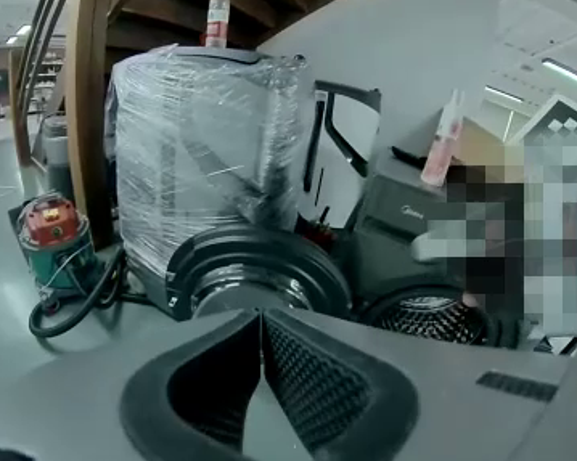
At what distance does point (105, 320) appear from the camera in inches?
34.74

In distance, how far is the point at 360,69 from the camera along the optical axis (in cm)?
149.2

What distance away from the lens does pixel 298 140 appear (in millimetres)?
742

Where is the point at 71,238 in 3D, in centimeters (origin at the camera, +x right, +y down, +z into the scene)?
(-89.2, 6.5, 78.0)

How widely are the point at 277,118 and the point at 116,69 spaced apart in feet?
2.053

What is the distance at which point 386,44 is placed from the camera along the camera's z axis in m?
1.347

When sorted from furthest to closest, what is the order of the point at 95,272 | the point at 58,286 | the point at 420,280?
the point at 95,272 → the point at 58,286 → the point at 420,280

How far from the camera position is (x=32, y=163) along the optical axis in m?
1.717

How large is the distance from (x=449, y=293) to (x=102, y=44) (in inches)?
61.54

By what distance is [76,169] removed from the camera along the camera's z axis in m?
0.919

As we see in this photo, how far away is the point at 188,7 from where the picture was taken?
0.940 m

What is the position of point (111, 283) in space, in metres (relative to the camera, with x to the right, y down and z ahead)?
(-0.829, 0.282, 0.979)

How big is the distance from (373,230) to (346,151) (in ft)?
2.942

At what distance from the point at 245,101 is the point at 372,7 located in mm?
1542

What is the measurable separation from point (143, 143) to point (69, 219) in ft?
1.743

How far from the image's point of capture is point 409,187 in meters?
0.485

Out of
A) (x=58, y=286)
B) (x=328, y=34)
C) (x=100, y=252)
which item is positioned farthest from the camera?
(x=328, y=34)

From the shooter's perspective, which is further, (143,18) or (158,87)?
(143,18)

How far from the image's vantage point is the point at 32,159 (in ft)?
5.537

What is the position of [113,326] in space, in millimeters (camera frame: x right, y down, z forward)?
(-743, 451, 879)

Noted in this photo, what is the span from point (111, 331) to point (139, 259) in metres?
0.352

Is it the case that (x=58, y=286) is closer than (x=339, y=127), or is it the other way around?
(x=58, y=286)

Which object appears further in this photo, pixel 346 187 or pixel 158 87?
pixel 346 187
